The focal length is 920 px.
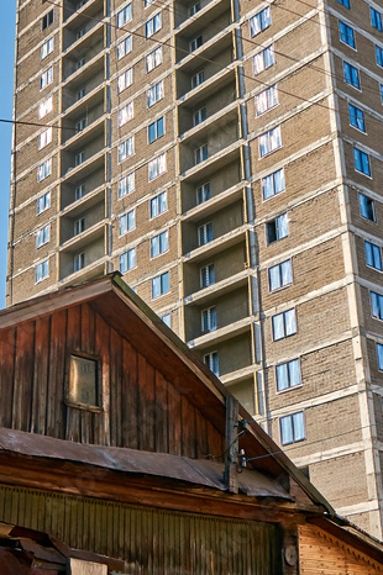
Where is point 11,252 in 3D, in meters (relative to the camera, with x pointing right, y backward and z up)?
(-13.34, -68.16, 2.61)

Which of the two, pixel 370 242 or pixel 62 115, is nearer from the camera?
pixel 370 242

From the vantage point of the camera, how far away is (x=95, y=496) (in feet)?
42.5

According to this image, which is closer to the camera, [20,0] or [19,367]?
[19,367]

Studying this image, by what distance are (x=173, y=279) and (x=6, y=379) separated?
39.5 meters

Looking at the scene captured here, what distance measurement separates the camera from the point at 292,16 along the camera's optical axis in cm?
5055

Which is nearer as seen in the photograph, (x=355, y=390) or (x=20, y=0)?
(x=355, y=390)

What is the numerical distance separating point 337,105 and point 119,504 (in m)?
36.7

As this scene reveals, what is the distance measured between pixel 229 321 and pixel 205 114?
44.9 ft

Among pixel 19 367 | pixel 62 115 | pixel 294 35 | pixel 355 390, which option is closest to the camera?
pixel 19 367

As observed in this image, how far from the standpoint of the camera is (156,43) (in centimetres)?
5953

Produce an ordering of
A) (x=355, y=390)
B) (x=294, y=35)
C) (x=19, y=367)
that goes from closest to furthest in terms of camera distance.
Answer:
(x=19, y=367) < (x=355, y=390) < (x=294, y=35)

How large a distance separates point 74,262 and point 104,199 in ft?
16.3

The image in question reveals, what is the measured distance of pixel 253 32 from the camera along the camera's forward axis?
52.8 m

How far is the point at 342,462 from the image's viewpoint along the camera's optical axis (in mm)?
40988

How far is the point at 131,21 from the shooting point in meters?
63.0

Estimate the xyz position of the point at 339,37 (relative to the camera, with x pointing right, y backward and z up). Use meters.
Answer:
(7.80, -49.09, 13.23)

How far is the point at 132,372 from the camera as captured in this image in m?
14.9

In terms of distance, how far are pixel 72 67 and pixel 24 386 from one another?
58.4 metres

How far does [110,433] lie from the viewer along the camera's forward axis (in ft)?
46.1

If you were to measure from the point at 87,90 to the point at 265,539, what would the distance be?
55224 mm

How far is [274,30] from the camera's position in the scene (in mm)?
51463

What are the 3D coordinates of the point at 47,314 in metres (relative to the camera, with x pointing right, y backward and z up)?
(-2.20, -14.02, -0.41)
